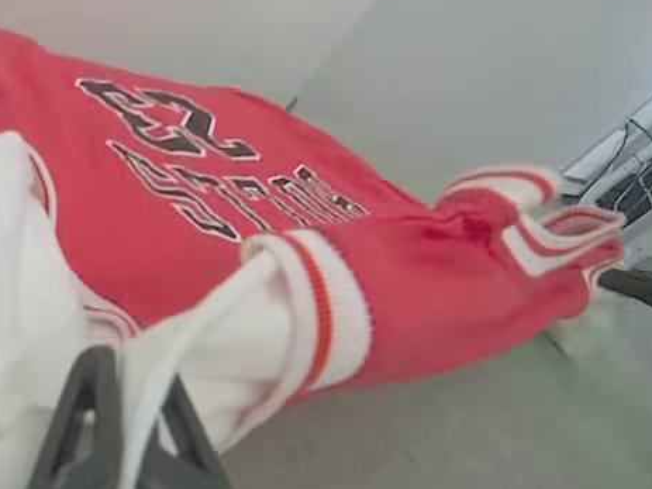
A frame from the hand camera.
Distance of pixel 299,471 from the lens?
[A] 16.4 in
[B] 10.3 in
B

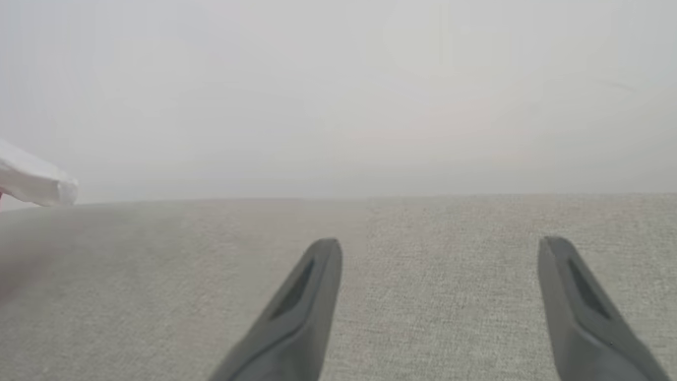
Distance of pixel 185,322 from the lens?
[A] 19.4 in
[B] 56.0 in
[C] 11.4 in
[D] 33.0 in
C

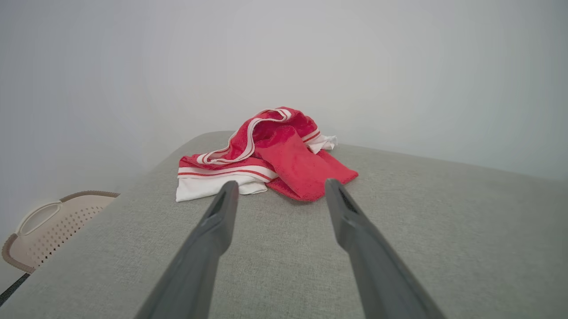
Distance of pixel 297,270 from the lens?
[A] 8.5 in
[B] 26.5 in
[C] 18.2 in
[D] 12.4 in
A

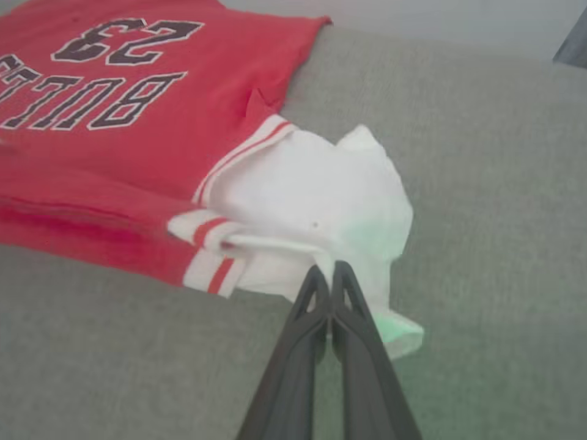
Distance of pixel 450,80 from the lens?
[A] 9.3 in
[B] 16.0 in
A

